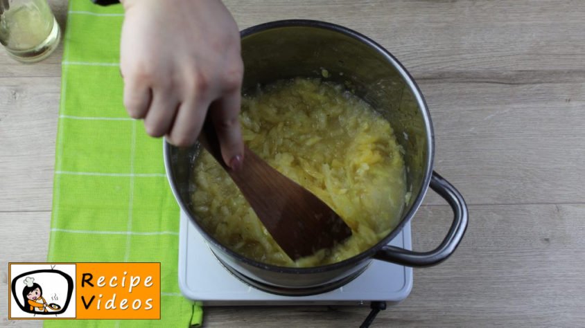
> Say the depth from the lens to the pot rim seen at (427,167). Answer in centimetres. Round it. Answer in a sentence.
Seen from the camera, the pot rim seen at (427,167) lies at a depth of 72 cm.
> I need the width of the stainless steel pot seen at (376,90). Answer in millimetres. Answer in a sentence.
From the image, the width of the stainless steel pot seen at (376,90) is estimated at 251 mm.
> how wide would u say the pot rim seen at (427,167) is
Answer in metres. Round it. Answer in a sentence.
From the image, the width of the pot rim seen at (427,167) is estimated at 0.23 m.
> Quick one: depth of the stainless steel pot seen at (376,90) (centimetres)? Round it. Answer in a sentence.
The range from the camera to the stainless steel pot seen at (376,90) is 85 cm.
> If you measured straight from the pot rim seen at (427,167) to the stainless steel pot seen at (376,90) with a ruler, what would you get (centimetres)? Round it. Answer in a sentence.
The pot rim seen at (427,167) and the stainless steel pot seen at (376,90) sit about 16 cm from each other.
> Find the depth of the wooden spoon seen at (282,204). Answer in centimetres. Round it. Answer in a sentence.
The wooden spoon seen at (282,204) is at a depth of 75 cm.
